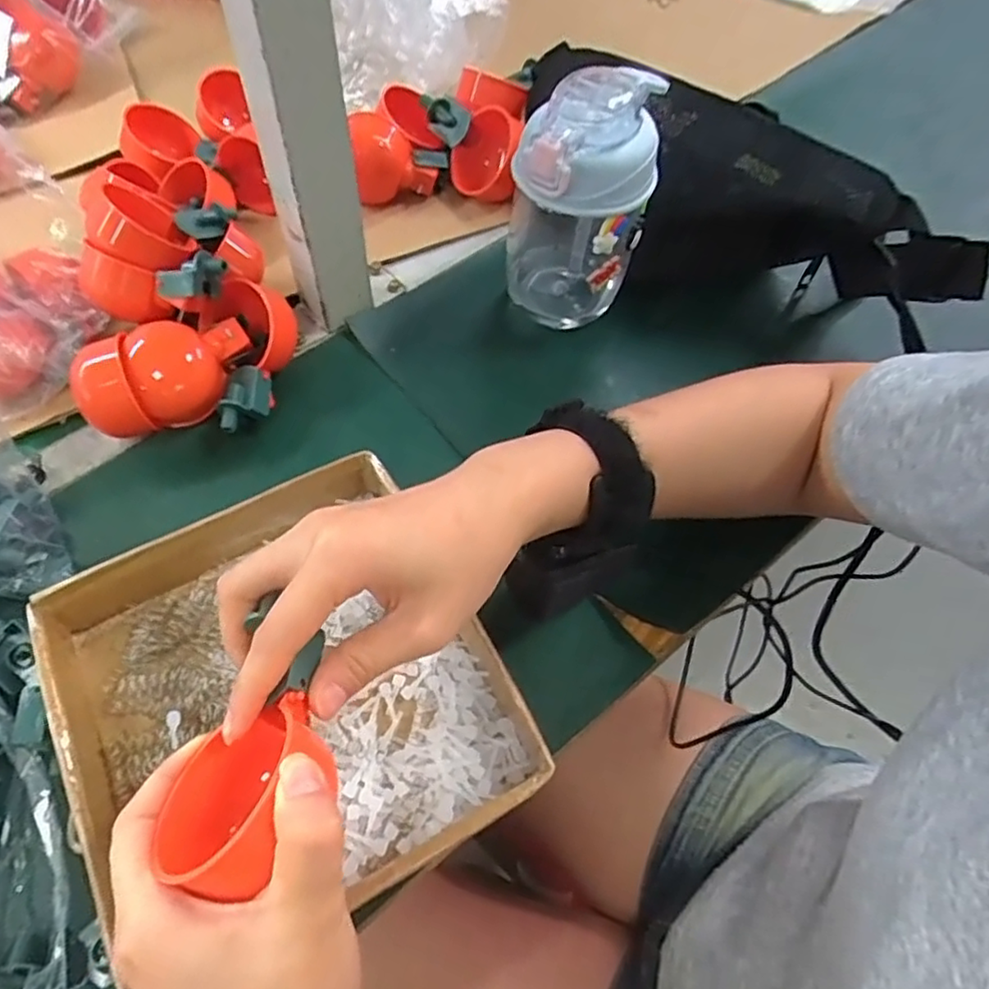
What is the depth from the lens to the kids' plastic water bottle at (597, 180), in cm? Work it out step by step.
Edge pixels: (597, 67), (565, 329)
True size across the line of sight ≈ 16.9 cm
Apparent size = √((597 − 565)² + (329 − 67)²) = 264 px
Focal length ≈ 650 px
Distance = focal length × true size / apparent size = 650 × 16.9 / 264 = 41.6 cm
